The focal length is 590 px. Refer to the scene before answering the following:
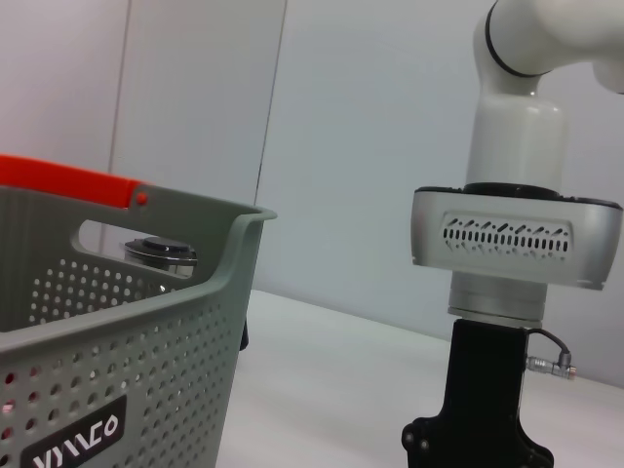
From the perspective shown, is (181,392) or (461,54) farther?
(461,54)

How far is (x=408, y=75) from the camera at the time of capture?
0.89 m

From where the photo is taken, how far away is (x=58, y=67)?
54.6 centimetres

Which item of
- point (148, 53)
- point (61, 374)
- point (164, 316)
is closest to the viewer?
point (61, 374)

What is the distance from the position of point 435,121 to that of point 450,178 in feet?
0.29

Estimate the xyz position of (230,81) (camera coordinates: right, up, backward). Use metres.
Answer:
(-0.108, 0.223, -0.851)

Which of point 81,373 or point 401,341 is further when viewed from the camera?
point 401,341

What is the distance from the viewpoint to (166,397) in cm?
30.0

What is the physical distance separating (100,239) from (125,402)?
1.351 feet

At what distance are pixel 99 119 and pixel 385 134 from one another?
1.474ft

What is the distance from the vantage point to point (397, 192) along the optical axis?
908 mm

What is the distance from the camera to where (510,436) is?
0.37 meters

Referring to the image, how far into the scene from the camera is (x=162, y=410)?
29.9 centimetres

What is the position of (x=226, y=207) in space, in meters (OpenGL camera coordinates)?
(-0.055, 0.021, -0.410)

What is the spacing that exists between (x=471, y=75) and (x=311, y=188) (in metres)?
0.29

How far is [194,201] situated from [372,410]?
293 mm

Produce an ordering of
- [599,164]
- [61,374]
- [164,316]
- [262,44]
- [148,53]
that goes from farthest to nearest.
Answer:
[262,44], [599,164], [148,53], [164,316], [61,374]

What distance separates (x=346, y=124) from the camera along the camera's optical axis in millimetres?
934

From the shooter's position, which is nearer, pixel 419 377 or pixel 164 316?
pixel 164 316

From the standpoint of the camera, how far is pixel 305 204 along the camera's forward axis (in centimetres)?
96.8

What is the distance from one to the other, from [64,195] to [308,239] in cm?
54.2

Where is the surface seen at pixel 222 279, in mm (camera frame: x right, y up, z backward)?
(-45, -22, -319)

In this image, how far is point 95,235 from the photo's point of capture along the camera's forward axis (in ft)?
2.10
